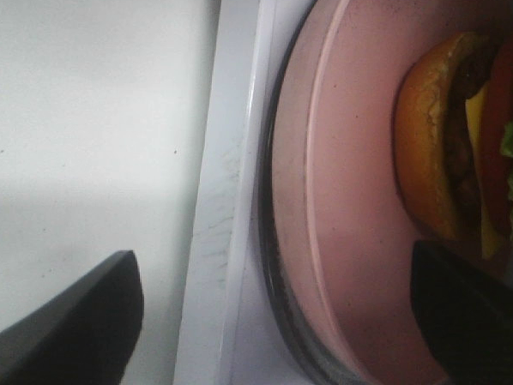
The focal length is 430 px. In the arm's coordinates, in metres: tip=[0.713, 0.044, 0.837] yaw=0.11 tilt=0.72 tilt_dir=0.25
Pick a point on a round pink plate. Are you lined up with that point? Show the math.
Round pink plate: pixel (347, 234)
Going straight down, the gripper lands at: (129, 193)
Offset right in the image ≈ 0.074 m
Offset up in the image ≈ -0.020 m
Image right, in the arm's axes = (cos(yaw), sin(yaw)) = (cos(0.11), sin(0.11)) = (0.994, 0.110)
Image up, in the arm's axes = (-sin(yaw), cos(yaw)) = (-0.110, 0.994)
Move = offset right · image right + offset up · image up = 0.074 · (0.994, 0.110) + (-0.020) · (-0.110, 0.994) = (0.076, -0.012) m
New position = tip + move = (0.713, 0.044) + (0.076, -0.012) = (0.789, 0.032) m
Length of the move = √(0.076² + (-0.012)²) = 0.077 m
Lined up (within 0.02 m)? 0.077 ≥ 0.02, so no
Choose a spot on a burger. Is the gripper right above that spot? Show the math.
Burger: pixel (469, 117)
Going straight down, the gripper lands at: (129, 193)
Offset right in the image ≈ 0.107 m
Offset up in the image ≈ 0.034 m
Image right, in the arm's axes = (cos(yaw), sin(yaw)) = (cos(0.11), sin(0.11)) = (0.994, 0.110)
Image up, in the arm's axes = (-sin(yaw), cos(yaw)) = (-0.110, 0.994)
Move = offset right · image right + offset up · image up = 0.107 · (0.994, 0.110) + 0.034 · (-0.110, 0.994) = (0.103, 0.046) m
New position = tip + move = (0.713, 0.044) + (0.103, 0.046) = (0.816, 0.090) m
Length of the move = √(0.103² + 0.046²) = 0.113 m
Lined up (within 0.02 m)? 0.113 ≥ 0.02, so no
